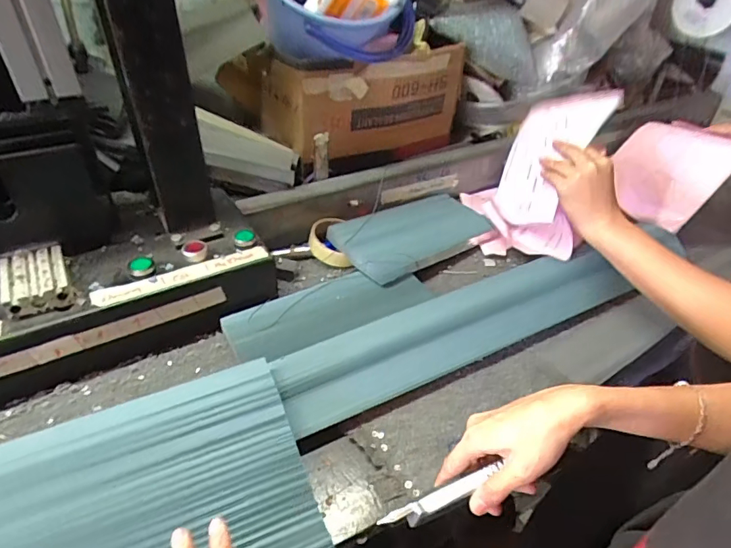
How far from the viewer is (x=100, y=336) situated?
0.509 meters

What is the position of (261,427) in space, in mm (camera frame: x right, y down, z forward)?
(-96, 141, 434)

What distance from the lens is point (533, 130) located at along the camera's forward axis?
67.5 centimetres

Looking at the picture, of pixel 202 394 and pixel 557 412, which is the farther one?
pixel 202 394

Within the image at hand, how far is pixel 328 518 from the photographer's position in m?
0.419

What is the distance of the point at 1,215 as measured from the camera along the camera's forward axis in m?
0.501

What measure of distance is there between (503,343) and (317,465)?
0.261m

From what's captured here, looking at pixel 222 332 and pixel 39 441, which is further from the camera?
pixel 222 332

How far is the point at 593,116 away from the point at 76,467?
726 mm

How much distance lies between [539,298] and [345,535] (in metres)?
0.361

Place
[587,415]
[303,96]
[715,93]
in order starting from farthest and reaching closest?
[715,93] → [303,96] → [587,415]

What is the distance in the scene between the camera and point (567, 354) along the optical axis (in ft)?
1.800

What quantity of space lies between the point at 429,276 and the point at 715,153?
17.91 inches

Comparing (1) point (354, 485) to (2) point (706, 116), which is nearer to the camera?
(1) point (354, 485)

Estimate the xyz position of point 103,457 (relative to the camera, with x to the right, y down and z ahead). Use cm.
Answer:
(-22.1, 15.4, 39.7)

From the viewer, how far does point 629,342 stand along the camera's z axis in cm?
56.7

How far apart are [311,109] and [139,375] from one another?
46.9 cm

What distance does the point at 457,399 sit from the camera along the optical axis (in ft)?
1.699

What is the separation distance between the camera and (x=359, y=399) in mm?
498

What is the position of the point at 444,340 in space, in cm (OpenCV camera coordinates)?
(9.2, 7.7, 54.7)

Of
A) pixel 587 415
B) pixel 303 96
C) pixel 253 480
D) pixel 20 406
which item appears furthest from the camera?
pixel 303 96

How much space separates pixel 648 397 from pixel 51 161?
24.95 inches

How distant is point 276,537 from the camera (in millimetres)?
383
